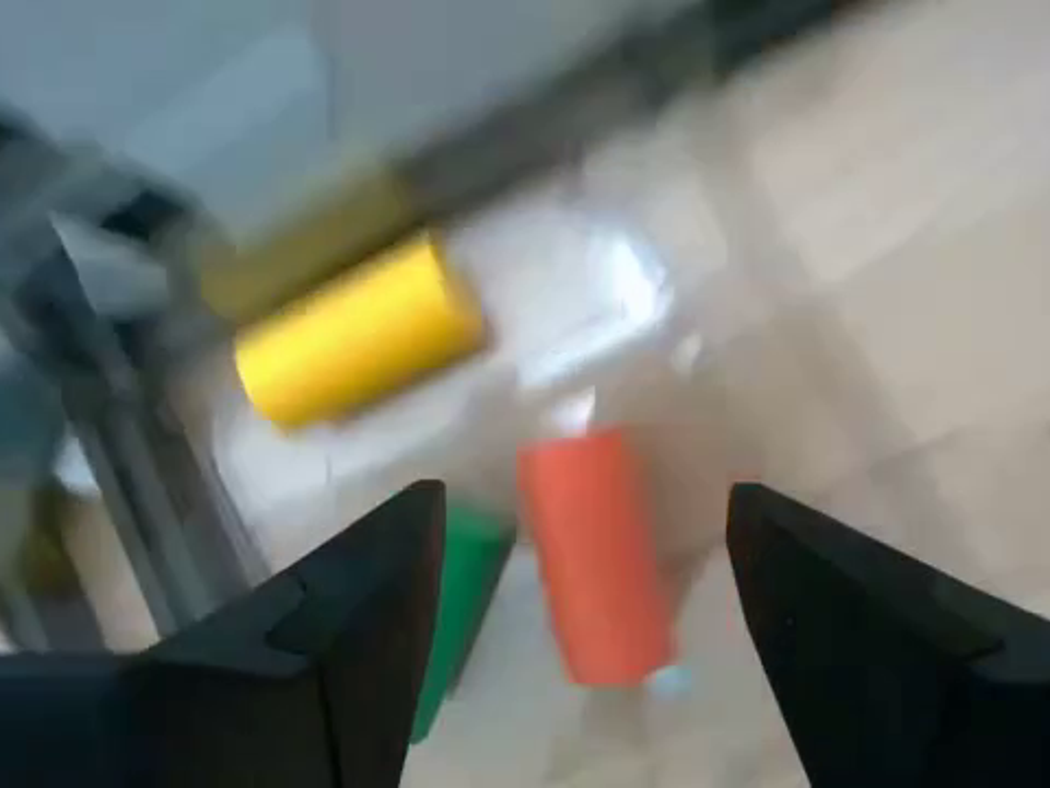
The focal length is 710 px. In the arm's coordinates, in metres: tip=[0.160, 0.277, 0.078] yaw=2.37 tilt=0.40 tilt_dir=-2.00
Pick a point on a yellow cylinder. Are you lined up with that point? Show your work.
Yellow cylinder: pixel (359, 335)
Where the gripper would land: (601, 491)
Gap right in the picture: about -0.058 m
Gap up in the picture: about 0.038 m
Picture right, in the arm's axes = (cos(yaw), sin(yaw)) = (cos(2.37), sin(2.37)) = (-0.717, 0.697)
Picture up, in the arm's axes = (-sin(yaw), cos(yaw)) = (-0.697, -0.717)
Move = gap right * picture right + gap up * picture up = -0.058 * (-0.717, 0.697) + 0.038 * (-0.697, -0.717) = (0.015, -0.068) m
Goal = tip + move = (0.160, 0.277) + (0.015, -0.068) = (0.175, 0.209) m
Length of the move = sqrt(0.015^2 + (-0.068)^2) = 0.070 m
Lined up (within 0.02 m)? 0.070 >= 0.02, so no
